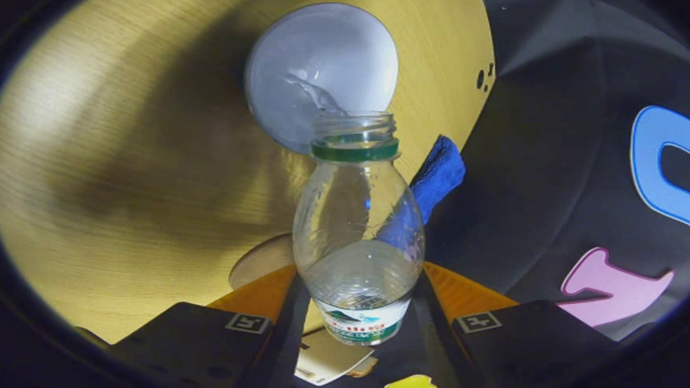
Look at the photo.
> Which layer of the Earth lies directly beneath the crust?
The mantle lies directly beneath the Earth's crust.
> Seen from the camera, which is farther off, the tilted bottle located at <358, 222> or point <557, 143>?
point <557, 143>
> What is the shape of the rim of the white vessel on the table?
The rim of the white vessel is round.
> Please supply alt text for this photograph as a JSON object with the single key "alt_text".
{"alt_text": "A gripper holds a clear plastic bottle with its open neck at a white bowl-like vessel on a wooden table."}
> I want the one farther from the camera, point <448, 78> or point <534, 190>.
point <534, 190>
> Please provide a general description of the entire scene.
A gripper with orange and black parts holds a clear plastic container over a wooden surface, with its open neck directed towards a white vessel. A blue cloth-like item lies nearby, and a dark surface with a blue shape and a pink shape is visible on the right.
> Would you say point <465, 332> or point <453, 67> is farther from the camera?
point <453, 67>
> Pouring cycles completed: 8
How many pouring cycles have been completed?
8 pouring cycles
